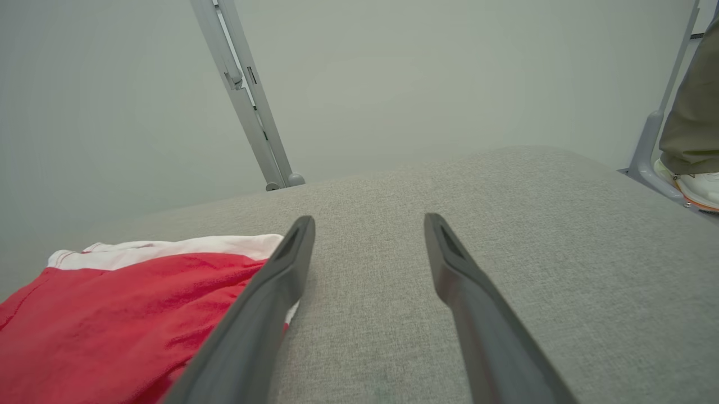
What's farther from the viewpoint: pixel (537, 299) or pixel (85, 129)? Return JSON. Answer: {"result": "pixel (85, 129)"}
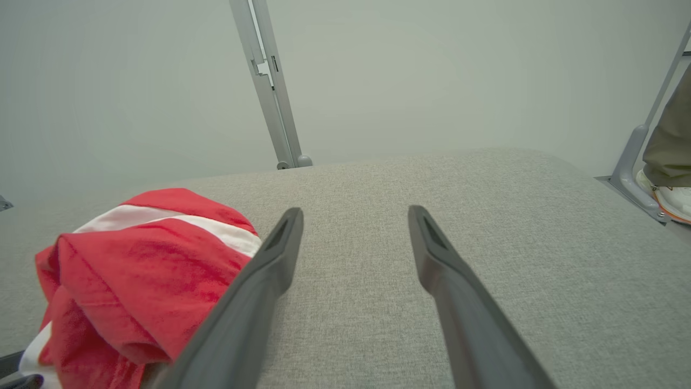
What's farther from the viewpoint: the garment at (135, 265) or the grey metal post at (269, 86)? Return JSON. Answer: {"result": "grey metal post"}
